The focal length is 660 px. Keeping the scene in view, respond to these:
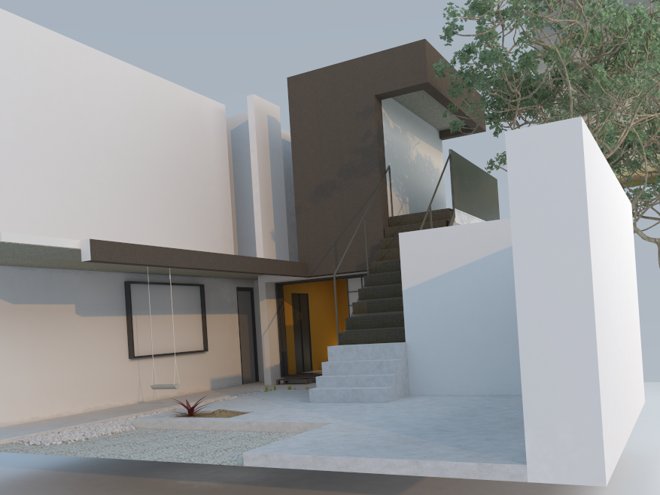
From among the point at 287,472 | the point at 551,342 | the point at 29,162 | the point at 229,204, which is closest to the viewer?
the point at 551,342

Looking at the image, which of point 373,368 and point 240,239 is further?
point 240,239

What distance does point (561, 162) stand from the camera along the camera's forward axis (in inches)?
174

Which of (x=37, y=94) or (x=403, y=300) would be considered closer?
(x=403, y=300)

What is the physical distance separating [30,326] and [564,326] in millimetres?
7611

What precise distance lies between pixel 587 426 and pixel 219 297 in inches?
384

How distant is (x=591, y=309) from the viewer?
167 inches

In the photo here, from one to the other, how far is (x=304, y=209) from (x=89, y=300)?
167 inches

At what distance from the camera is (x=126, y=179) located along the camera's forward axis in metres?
11.3

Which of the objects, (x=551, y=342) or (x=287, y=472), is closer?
(x=551, y=342)

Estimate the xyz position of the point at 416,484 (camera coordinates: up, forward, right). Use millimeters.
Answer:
(-2559, 6995, 942)

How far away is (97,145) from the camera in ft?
35.6

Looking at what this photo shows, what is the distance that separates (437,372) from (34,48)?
7.47m

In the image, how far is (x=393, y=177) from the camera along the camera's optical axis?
12.4 metres

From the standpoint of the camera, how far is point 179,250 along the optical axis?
9320 mm

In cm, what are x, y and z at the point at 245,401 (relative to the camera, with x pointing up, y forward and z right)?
(-224, 953, -123)

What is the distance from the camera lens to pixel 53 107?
10.2m

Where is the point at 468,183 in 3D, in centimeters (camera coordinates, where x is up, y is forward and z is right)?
(117, 1253, 256)

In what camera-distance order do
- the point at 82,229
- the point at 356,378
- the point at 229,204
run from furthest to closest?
1. the point at 229,204
2. the point at 82,229
3. the point at 356,378

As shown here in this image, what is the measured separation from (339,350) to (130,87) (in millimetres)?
5987

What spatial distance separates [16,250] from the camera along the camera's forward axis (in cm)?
774

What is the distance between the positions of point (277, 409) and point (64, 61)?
6365mm

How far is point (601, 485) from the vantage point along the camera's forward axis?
4111 mm
